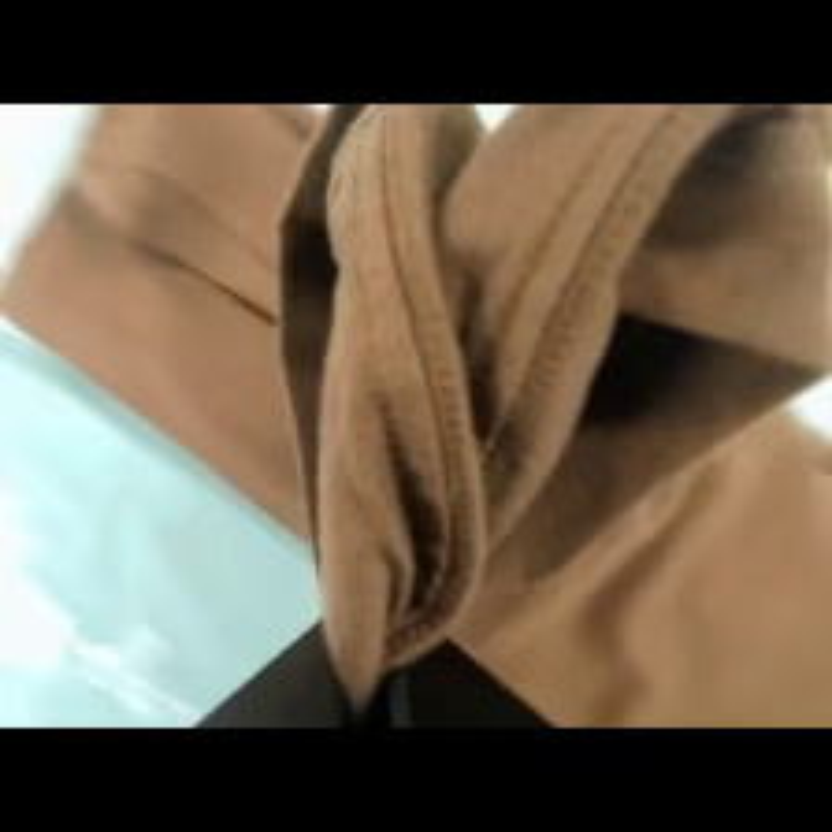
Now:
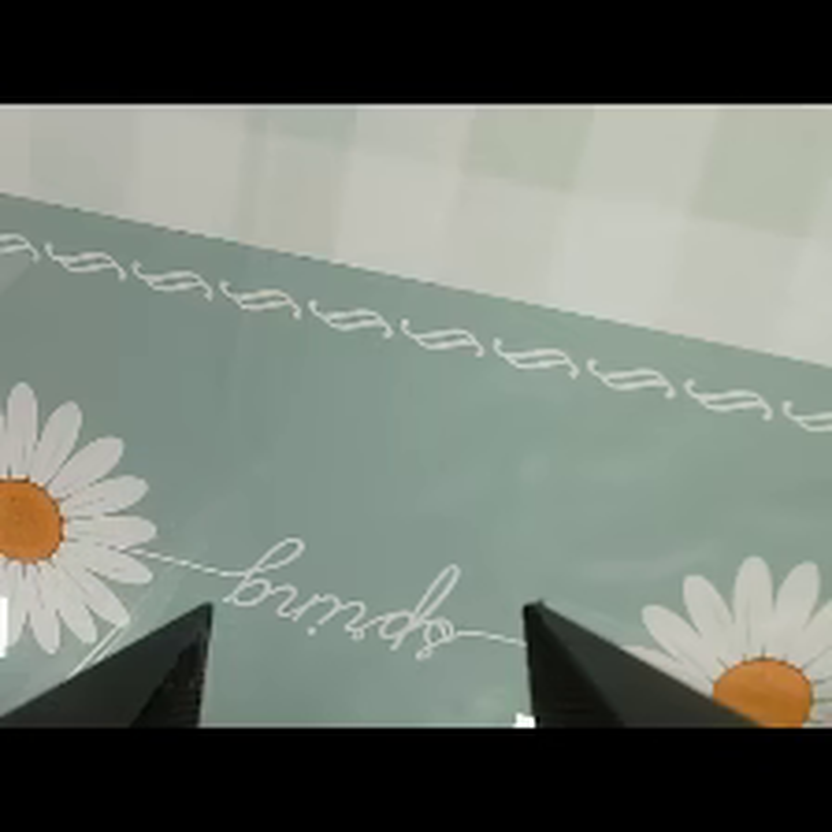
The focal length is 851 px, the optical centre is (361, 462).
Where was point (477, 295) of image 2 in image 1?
out of view
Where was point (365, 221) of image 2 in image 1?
out of view
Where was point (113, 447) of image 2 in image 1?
out of view
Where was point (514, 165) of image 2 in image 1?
out of view
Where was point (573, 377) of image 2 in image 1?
out of view
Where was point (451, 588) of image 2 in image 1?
out of view
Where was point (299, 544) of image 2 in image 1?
out of view
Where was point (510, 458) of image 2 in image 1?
out of view
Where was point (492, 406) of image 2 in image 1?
out of view
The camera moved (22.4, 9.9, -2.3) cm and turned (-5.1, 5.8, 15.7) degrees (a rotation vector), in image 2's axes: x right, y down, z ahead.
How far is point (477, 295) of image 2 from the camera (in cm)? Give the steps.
In image 1: out of view, so can't triangulate
Estimated depth ≈ 31.4 cm
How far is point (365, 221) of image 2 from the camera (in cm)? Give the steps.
In image 1: out of view, so can't triangulate
Estimated depth ≈ 31.1 cm
